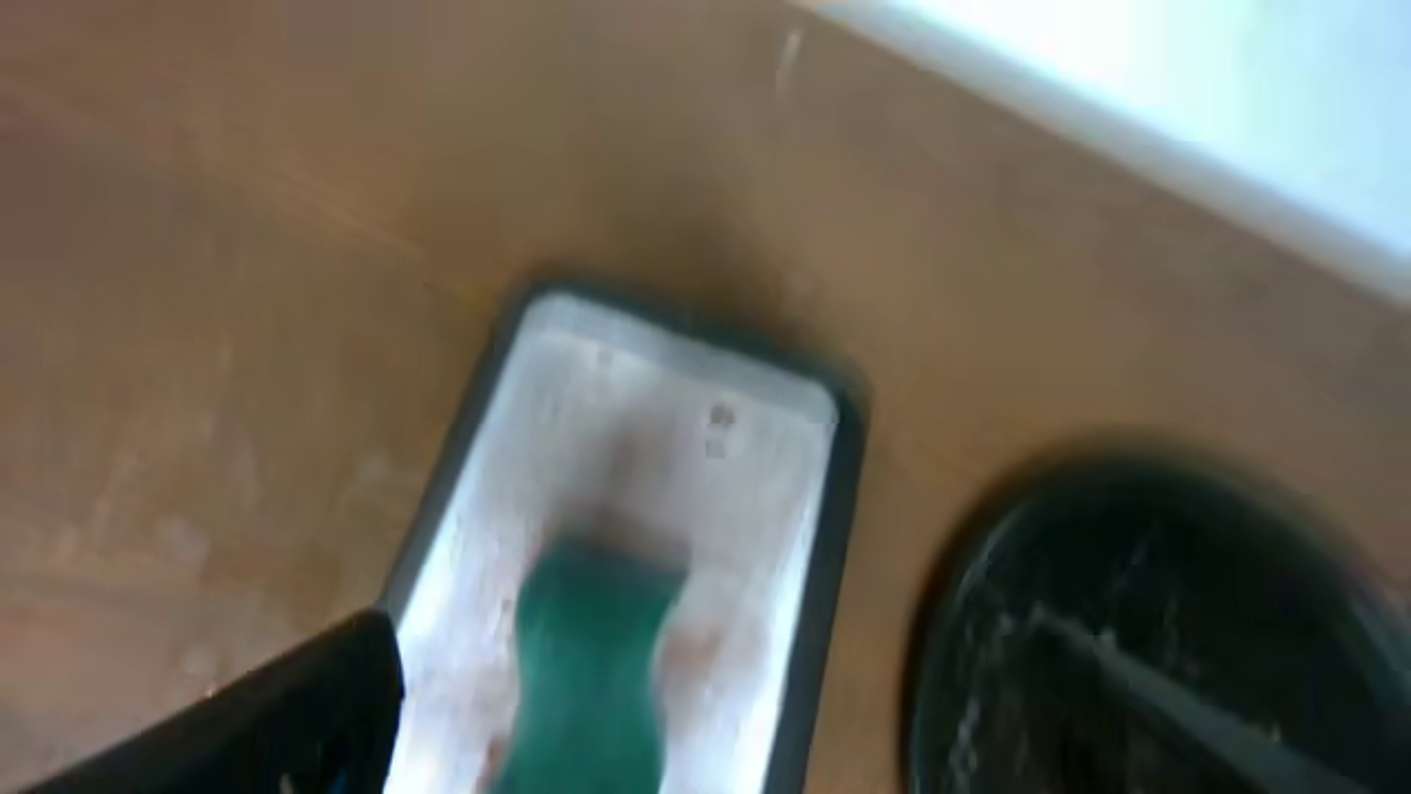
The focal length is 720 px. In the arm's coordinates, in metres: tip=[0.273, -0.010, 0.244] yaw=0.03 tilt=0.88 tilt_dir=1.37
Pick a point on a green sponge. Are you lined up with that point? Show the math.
Green sponge: pixel (596, 598)
Going straight down, the gripper lands at: (558, 678)
Gap right in the image ≈ 0.013 m
Gap up in the image ≈ 0.034 m
Image right, in the arm's axes = (cos(yaw), sin(yaw)) = (cos(0.03), sin(0.03)) = (1.000, 0.030)
Image up, in the arm's axes = (-sin(yaw), cos(yaw)) = (-0.030, 1.000)
Move = gap right × image right + gap up × image up = 0.013 × (1.000, 0.030) + 0.034 × (-0.030, 1.000) = (0.012, 0.034) m
Goal = tip + move = (0.273, -0.010) + (0.012, 0.034) = (0.285, 0.024) m
Distance to move = √(0.012² + 0.034²) = 0.036 m
Lined up (within 0.02 m)? 0.036 ≥ 0.02, so no
